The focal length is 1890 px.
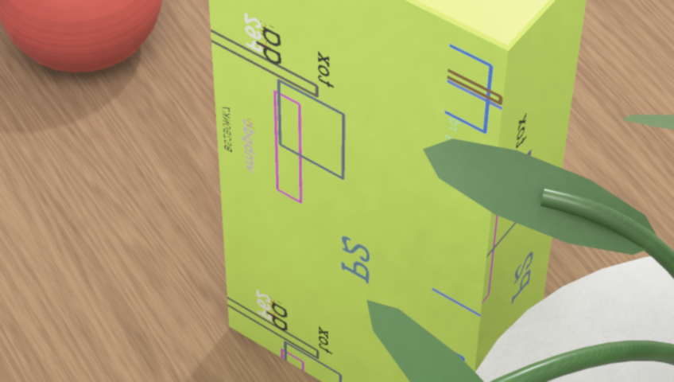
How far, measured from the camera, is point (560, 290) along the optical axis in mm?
466

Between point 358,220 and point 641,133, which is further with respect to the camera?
point 641,133

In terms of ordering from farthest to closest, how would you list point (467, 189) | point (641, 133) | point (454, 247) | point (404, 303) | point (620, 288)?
point (641, 133) > point (404, 303) > point (454, 247) > point (620, 288) > point (467, 189)

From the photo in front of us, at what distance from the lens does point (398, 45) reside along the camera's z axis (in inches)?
18.22

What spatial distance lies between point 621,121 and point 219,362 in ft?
0.570

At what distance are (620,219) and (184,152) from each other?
0.305 meters

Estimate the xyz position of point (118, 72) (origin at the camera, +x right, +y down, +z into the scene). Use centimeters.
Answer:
(-7.9, -4.3, 68.3)

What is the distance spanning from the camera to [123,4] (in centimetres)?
65.0

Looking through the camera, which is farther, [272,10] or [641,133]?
[641,133]

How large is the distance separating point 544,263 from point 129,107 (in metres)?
0.191

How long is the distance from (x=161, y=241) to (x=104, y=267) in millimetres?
21

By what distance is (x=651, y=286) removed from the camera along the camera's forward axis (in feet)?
1.533

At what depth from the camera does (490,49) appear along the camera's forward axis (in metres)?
0.443

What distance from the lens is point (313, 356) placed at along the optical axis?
587mm

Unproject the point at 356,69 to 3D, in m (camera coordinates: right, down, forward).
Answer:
(0.005, -0.031, 0.479)

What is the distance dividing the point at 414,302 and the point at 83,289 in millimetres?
136

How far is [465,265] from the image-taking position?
0.505 m

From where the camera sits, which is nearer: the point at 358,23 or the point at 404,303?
the point at 358,23

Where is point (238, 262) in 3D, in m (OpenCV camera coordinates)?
(-0.030, 0.022, 0.578)

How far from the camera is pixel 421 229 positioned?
0.507 metres

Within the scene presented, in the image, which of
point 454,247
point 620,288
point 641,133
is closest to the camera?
point 620,288

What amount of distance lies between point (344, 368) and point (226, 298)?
56 mm

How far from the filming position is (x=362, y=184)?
1.674 ft
